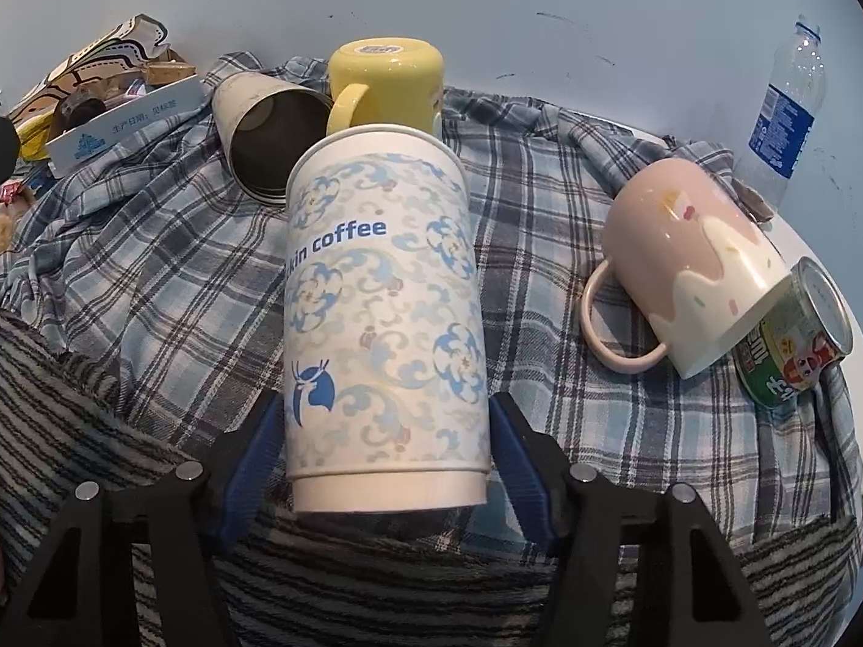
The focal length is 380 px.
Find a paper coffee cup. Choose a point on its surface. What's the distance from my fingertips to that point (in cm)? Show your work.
Where the fingertips would meet: pixel (385, 402), depth ~ 12.9 cm
Paper coffee cup: pixel (384, 345), depth ~ 9.7 cm
Ahead = object depth - fingertip depth = 9.7 - 12.9 = -3.2 cm
Right of the fingertips ~ 0.0 cm
Down from the fingertips ~ -2.5 cm
Distance = sqrt(ahead**2 + right**2 + down**2) = sqrt((-3.2)**2 + 0.0**2 + (-2.5)**2) = 4.1 cm
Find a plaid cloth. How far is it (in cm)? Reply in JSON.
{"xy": [147, 265], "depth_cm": 20.3}
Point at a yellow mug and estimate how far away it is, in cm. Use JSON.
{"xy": [381, 81], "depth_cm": 21.1}
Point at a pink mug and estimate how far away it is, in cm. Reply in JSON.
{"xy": [700, 271], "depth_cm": 11.4}
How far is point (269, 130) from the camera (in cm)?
25.0
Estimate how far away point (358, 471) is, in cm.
8.5
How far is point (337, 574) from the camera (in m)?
0.093
